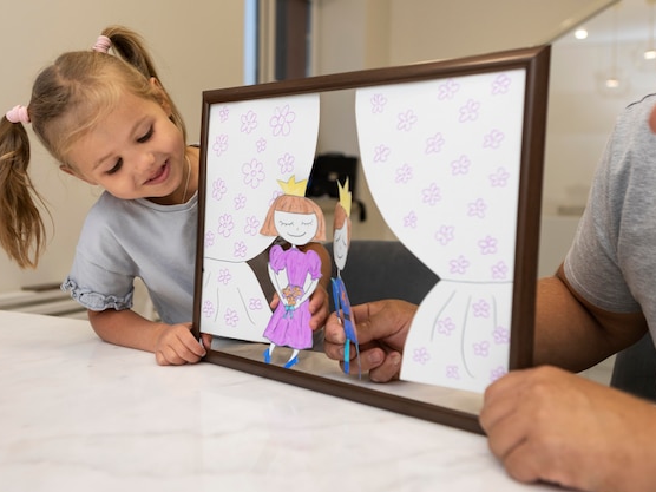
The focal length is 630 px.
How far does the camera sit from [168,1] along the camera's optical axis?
204cm

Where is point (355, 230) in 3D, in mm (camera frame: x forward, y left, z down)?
(622, -27, -15)

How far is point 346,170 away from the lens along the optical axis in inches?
23.1

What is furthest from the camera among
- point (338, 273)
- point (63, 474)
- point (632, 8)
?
point (632, 8)

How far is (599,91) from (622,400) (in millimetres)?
2375

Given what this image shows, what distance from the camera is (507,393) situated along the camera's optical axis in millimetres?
468

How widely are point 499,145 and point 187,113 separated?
1.82m

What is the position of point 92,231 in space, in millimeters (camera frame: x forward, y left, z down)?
(948, 358, -22)

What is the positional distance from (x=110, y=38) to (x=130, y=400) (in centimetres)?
64

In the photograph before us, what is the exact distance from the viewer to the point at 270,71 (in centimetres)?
313

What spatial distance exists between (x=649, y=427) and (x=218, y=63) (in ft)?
7.05

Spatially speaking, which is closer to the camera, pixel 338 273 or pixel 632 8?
pixel 338 273

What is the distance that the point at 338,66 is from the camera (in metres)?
3.47

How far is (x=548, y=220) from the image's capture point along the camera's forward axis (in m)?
2.35

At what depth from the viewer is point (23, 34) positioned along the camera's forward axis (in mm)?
1534

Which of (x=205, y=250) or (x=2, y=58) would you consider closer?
(x=205, y=250)

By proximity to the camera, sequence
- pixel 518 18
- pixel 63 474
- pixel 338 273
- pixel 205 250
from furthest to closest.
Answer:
pixel 518 18 → pixel 205 250 → pixel 338 273 → pixel 63 474

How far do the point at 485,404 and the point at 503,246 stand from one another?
0.41 ft

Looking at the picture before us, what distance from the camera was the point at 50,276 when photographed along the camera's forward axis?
5.49 feet

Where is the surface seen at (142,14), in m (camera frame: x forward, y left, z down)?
(1.93, 0.58, -0.72)

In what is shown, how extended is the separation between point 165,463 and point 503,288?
11.5 inches

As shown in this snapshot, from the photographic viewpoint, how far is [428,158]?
53 cm

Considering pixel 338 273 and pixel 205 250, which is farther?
pixel 205 250
